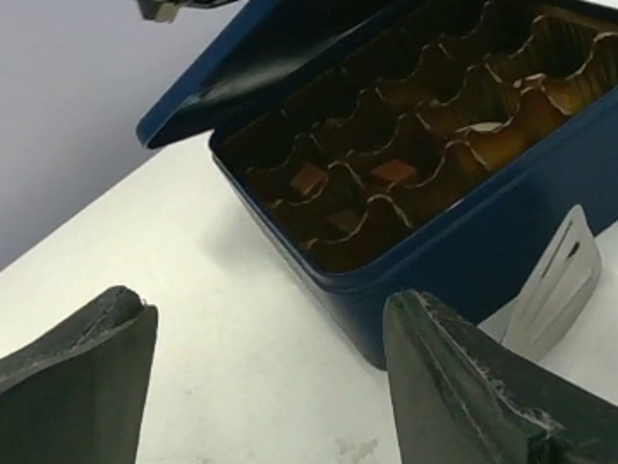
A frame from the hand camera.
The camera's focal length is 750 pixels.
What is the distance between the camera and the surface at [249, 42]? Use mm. 358 mm
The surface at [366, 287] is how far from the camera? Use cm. 28.6 cm
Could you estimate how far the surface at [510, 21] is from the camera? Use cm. 39.1 cm
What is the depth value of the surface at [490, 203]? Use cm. 28.9 cm
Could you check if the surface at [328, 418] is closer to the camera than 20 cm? No
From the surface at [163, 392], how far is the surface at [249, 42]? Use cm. 18.0 cm
